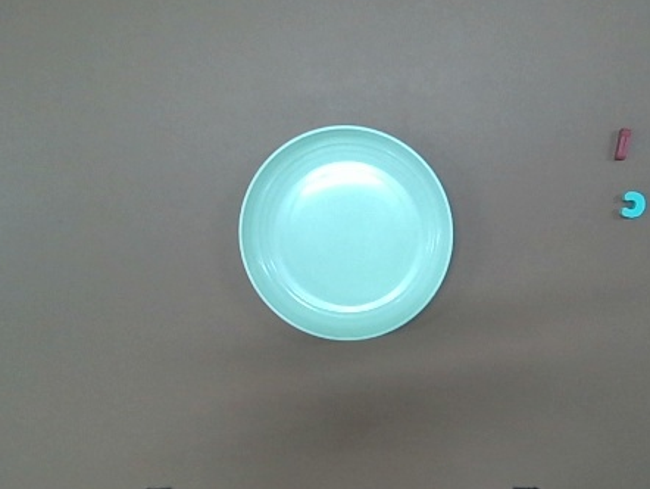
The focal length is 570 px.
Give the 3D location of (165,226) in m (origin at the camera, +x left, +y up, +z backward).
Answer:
(0.153, 0.017, -0.570)

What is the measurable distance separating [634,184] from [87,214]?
1.728 feet

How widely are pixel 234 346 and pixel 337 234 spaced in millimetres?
153

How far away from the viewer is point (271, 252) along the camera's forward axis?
0.550 m

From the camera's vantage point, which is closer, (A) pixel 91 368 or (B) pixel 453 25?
(B) pixel 453 25

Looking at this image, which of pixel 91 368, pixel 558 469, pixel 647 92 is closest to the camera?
pixel 647 92

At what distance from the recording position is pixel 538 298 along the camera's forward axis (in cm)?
53.8

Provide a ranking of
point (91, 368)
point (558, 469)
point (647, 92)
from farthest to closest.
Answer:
point (91, 368), point (558, 469), point (647, 92)

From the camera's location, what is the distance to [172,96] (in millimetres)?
559

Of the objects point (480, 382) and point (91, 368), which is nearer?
point (480, 382)

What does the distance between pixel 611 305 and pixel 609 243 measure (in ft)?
0.200

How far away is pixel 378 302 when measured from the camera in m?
0.547

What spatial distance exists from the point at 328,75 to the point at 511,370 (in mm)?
334

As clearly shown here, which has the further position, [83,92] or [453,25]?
[83,92]

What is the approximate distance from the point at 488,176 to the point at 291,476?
36.2 cm

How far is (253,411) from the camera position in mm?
577

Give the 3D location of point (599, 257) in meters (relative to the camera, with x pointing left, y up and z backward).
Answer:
(-0.266, -0.012, -0.529)

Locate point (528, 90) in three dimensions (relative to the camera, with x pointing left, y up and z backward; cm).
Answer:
(-19.0, 14.3, -52.4)

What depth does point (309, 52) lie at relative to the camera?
54.2cm

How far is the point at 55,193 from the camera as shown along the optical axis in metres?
0.578

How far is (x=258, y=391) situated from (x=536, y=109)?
0.384m

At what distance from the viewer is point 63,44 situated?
56.5cm

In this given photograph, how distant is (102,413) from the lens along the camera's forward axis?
594 millimetres
